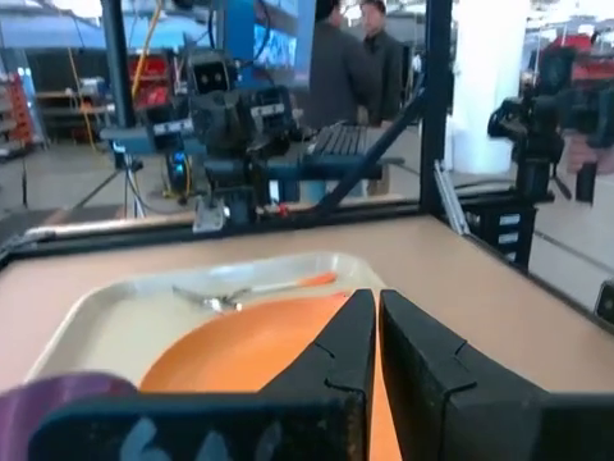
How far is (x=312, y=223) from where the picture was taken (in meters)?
0.776

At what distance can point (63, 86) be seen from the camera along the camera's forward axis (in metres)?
4.562

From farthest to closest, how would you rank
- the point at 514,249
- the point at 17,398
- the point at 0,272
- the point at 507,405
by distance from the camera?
the point at 514,249 → the point at 0,272 → the point at 17,398 → the point at 507,405

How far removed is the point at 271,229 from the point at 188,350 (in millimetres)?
386

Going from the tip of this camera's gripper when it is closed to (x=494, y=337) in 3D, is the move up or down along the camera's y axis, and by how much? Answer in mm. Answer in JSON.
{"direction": "down", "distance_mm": 91}

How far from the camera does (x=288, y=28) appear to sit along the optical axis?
4.106 ft

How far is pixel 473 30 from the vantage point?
355.9 centimetres

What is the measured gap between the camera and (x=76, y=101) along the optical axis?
460.1cm

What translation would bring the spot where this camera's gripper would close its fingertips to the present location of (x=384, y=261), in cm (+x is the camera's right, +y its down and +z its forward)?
(9.8, 2.7, 50.6)

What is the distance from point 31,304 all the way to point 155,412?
25.38 inches

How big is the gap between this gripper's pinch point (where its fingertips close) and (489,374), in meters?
0.049

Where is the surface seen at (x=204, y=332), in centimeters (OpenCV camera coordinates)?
(-9.8, 9.8, 40.7)

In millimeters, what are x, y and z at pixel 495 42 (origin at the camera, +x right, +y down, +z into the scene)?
(1652, -1640, 3498)

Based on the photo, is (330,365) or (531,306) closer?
(330,365)

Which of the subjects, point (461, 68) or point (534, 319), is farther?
point (461, 68)

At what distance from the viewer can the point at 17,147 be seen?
14.626 feet

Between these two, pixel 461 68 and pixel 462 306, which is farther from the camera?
pixel 461 68

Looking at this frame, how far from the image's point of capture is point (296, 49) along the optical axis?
1339 mm

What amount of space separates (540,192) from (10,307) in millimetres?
941

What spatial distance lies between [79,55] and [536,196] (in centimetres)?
495.9

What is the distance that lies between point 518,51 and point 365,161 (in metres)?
3.546

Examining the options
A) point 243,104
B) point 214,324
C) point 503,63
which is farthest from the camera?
point 503,63

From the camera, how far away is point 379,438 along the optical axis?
299 mm

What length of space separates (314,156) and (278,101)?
465mm

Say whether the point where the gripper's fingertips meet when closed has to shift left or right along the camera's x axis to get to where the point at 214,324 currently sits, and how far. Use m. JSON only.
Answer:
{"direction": "left", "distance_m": 0.109}

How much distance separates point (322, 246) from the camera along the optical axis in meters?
0.683

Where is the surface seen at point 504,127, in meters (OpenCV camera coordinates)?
(0.403, -0.210, 0.814)
